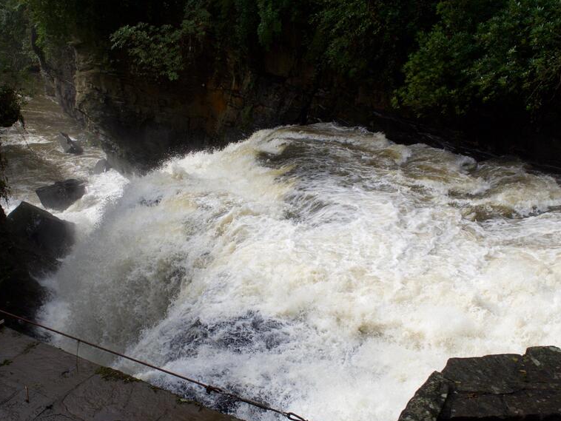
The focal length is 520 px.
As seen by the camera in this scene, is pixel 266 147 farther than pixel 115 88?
No

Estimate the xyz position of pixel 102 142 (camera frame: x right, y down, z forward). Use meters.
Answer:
(-4.75, -1.82, 13.88)

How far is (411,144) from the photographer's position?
9033mm

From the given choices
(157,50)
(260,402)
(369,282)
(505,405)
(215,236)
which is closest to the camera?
(505,405)

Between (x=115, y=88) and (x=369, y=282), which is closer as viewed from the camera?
(x=369, y=282)

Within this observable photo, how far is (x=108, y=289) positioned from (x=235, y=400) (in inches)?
120

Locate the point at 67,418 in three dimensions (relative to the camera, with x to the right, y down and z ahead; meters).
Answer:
(-1.26, 1.23, 3.11)

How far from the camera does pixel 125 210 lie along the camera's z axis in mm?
8288

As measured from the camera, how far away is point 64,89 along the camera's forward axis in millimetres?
16203

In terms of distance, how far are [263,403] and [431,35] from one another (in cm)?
625

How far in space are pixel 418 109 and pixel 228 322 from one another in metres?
5.12

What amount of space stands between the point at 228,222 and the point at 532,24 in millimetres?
4851

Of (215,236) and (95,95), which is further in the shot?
(95,95)

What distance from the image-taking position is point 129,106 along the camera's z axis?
1255cm

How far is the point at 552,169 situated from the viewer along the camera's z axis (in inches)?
305

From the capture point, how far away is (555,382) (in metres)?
2.99

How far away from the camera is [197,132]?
12.5m

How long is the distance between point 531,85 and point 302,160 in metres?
3.41

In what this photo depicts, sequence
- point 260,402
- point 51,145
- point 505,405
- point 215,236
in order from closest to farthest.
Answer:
point 505,405 → point 260,402 → point 215,236 → point 51,145

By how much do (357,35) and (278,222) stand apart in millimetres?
4248

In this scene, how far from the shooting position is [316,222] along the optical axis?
6.42 meters

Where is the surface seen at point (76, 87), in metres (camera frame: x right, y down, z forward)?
(-5.20, -3.13, 13.26)

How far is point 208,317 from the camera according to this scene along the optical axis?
17.5ft
